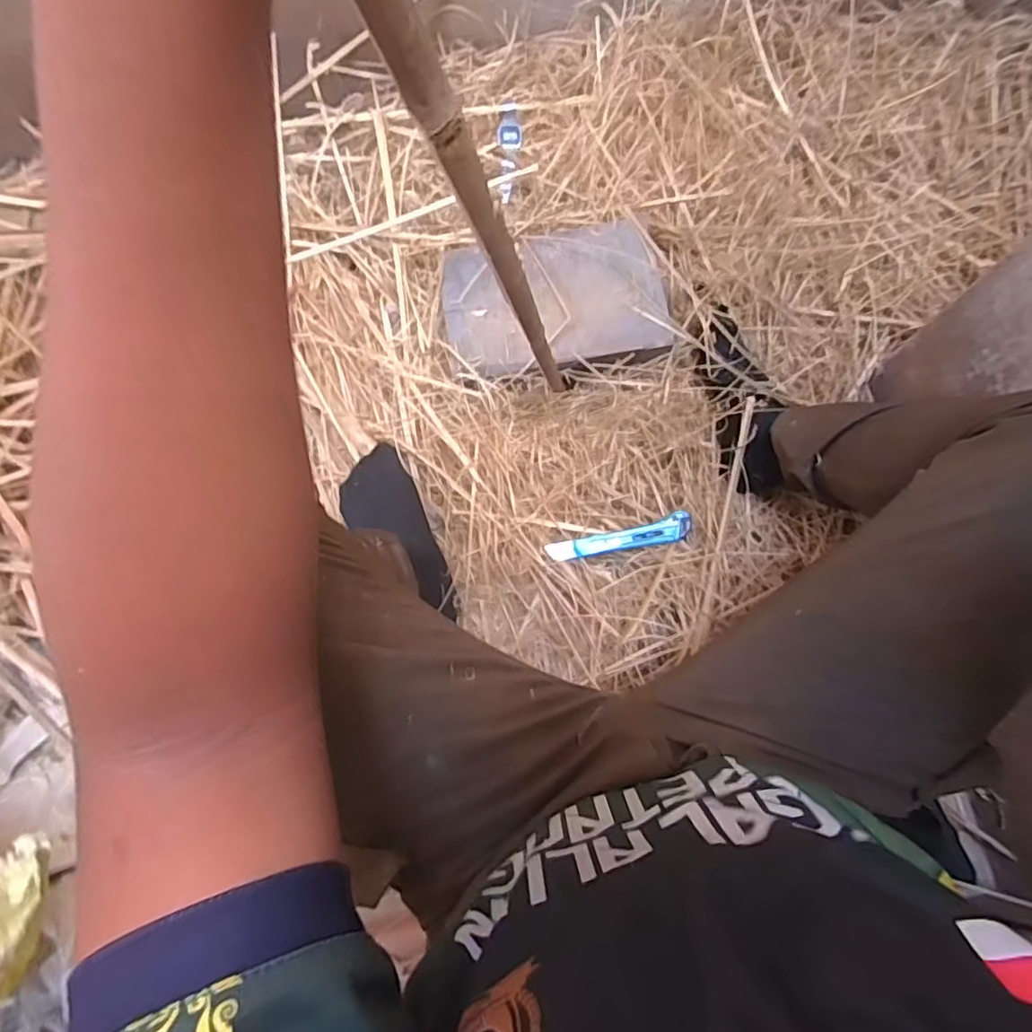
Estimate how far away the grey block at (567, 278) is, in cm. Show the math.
Edge pixels: (443, 321), (664, 282)
Physical span ≈ 28.8 cm
Span in the image = sqrt((664 - 443)^2 + (321 - 282)^2) = 224 px
Focal length ≈ 620 px
Distance = focal length * physical span / span in the image = 620 * 28.8 / 224 = 79.7 cm
